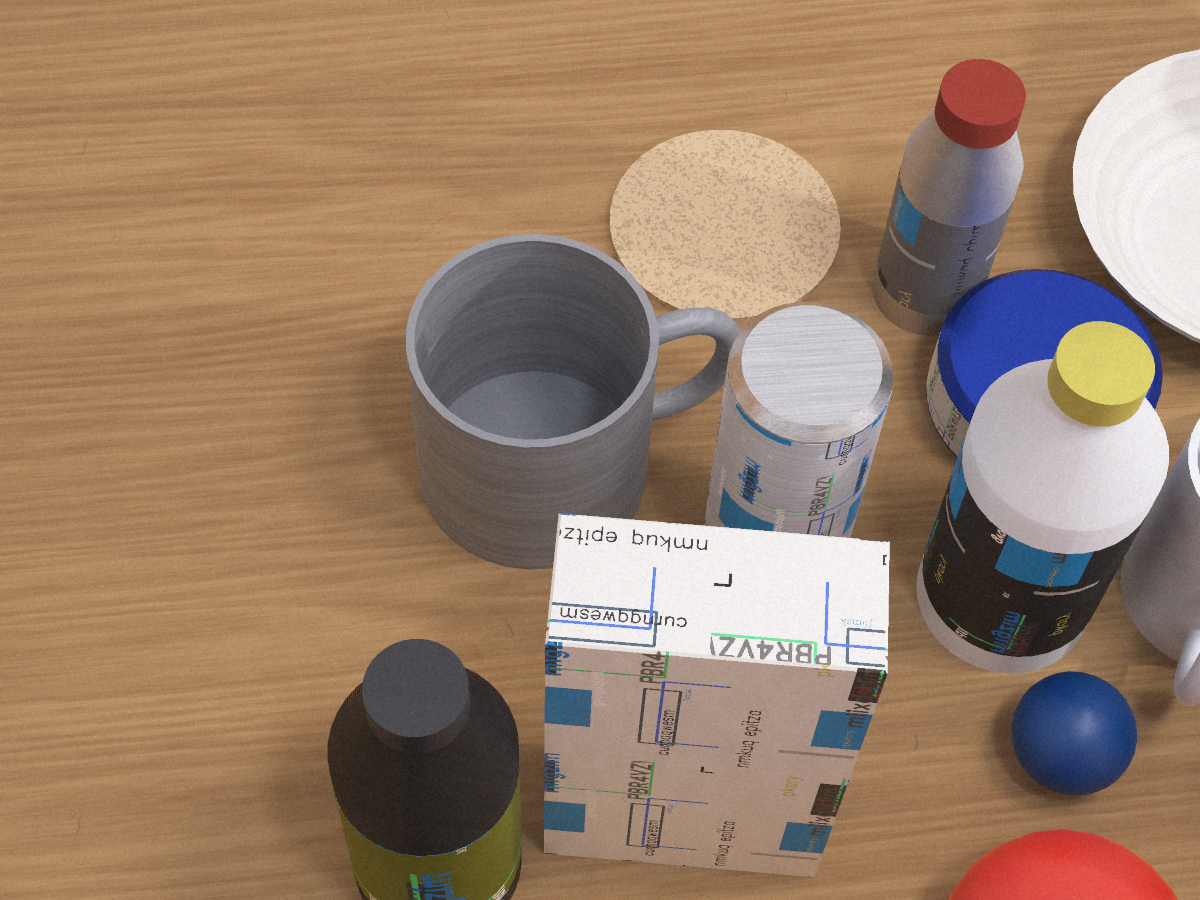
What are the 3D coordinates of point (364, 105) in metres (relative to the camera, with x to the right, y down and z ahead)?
(-0.099, -0.145, 0.879)

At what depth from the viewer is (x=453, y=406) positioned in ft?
2.633

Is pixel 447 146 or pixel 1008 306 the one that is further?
pixel 447 146

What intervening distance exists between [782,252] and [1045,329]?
0.114m

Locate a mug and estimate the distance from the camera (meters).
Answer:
[541, 376], 0.810 meters

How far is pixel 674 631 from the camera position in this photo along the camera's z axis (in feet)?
1.867

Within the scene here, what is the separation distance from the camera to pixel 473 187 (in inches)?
33.84

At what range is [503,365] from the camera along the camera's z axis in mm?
804

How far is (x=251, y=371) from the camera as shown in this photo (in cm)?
81.3

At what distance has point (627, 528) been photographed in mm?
584

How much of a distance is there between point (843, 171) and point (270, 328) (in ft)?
0.806

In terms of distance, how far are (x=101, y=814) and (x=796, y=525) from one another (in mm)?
260

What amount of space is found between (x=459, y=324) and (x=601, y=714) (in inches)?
8.08

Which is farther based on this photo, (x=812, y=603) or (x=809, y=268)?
(x=809, y=268)

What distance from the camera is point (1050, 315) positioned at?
31.22 inches

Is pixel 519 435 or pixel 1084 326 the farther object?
pixel 519 435

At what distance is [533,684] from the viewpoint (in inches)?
29.55

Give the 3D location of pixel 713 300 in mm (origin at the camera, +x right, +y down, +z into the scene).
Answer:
(45, -60, 830)
